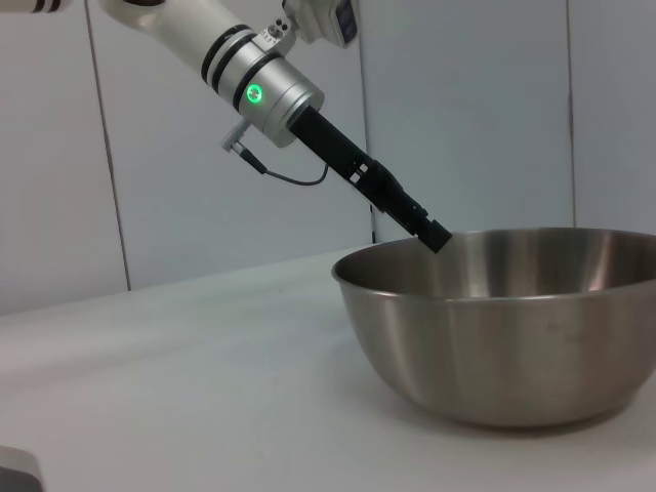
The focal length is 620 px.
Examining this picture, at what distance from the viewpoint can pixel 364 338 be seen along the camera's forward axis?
38.5 cm

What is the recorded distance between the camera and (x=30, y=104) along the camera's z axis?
763mm

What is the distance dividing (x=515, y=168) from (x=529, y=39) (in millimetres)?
150

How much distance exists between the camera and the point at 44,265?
79.8cm

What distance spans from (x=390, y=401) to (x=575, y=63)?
442 millimetres

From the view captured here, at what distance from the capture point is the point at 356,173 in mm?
431

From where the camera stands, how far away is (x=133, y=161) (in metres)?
0.829

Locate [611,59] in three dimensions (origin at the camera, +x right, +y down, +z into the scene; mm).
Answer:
(275, -187, 625)

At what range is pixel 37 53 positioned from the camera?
75.9 centimetres

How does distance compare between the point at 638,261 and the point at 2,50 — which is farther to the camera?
the point at 2,50

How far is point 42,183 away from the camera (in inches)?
30.83

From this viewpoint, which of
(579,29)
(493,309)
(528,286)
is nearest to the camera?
(493,309)

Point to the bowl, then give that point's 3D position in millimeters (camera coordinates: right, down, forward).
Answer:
(513, 327), at (88, 40, 308)

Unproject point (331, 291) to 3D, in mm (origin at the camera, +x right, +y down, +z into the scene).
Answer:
(-4, 53, 747)

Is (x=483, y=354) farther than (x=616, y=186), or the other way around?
(x=616, y=186)

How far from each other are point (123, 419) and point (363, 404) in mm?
162

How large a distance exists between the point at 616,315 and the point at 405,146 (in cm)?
64.3

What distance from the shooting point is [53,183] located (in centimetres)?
78.9
